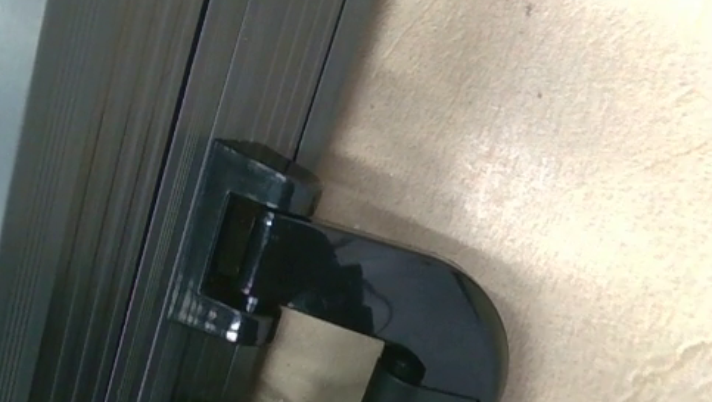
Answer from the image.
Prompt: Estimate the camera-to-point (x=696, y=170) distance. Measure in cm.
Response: 12.8 centimetres

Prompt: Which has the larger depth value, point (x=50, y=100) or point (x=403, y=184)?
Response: point (x=403, y=184)

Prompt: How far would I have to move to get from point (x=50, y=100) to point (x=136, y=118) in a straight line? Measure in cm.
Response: 1.6 centimetres

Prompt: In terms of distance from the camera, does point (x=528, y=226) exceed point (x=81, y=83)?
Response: yes

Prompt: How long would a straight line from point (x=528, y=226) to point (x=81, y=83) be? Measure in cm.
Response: 9.5 centimetres

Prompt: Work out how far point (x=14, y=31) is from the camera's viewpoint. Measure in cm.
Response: 8.0 centimetres

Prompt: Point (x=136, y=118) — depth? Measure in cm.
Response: 9.9 centimetres

